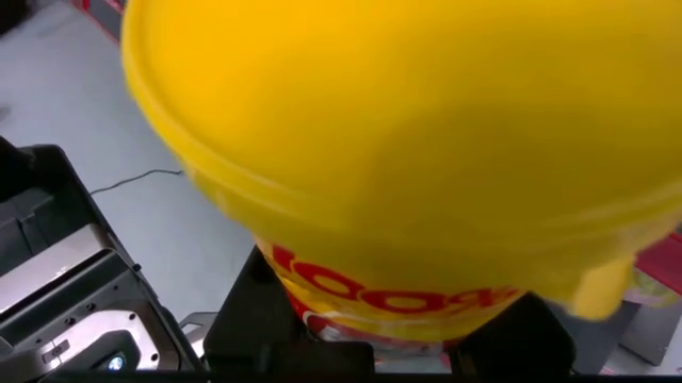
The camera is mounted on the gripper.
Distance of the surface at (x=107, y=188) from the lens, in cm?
Around 147 cm.
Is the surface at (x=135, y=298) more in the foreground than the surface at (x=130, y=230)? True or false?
True
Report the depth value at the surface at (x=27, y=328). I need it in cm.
I'd estimate 38 cm.
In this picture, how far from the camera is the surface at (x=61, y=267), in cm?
41 cm.
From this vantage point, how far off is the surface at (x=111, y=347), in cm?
Its depth is about 38 cm.
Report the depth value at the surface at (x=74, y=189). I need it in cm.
About 47 cm.
